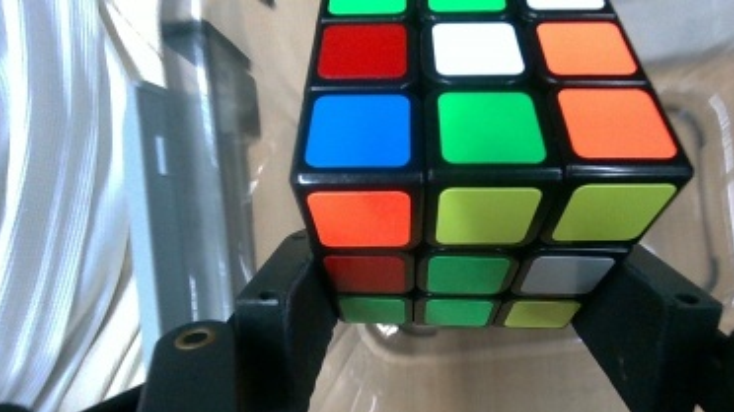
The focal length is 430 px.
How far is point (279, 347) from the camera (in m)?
0.069
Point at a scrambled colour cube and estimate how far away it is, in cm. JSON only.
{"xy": [488, 160], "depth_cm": 6.3}
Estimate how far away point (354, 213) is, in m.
0.068
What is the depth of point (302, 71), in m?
0.217
